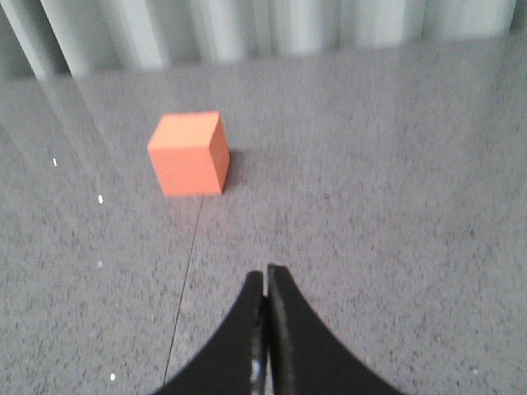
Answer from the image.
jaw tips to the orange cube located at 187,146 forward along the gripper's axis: 0.268 metres
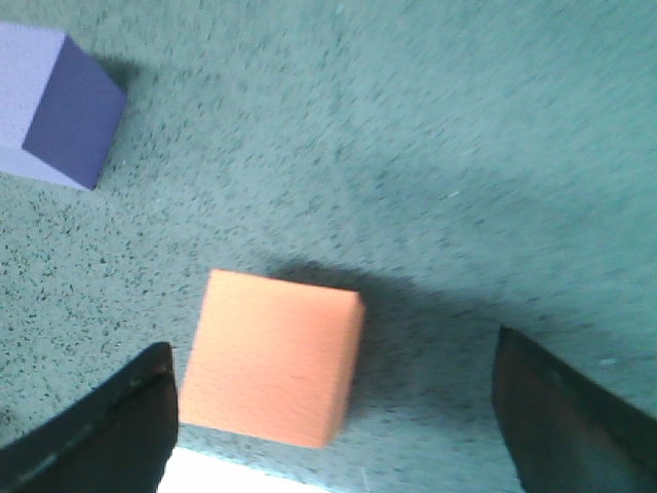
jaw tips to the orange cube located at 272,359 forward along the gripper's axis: 0.066 metres
